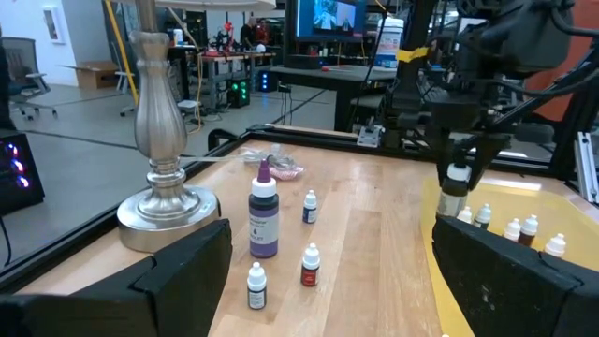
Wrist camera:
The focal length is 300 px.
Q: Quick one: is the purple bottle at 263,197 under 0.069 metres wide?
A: yes
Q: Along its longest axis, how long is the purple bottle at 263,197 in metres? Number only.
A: 0.115
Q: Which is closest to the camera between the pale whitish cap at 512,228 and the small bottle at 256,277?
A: small bottle
